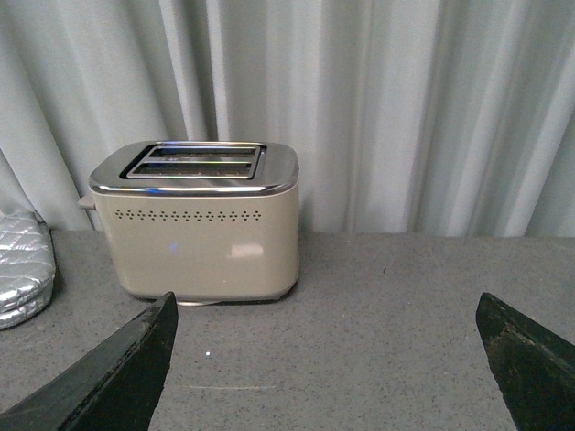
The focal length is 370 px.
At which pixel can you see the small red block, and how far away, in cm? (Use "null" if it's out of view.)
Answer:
null
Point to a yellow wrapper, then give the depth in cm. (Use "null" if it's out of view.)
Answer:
null
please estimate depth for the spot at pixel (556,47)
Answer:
50.6 centimetres
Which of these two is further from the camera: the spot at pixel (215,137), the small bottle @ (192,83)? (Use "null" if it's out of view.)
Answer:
null
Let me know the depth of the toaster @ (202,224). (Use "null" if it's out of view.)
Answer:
41.8 centimetres
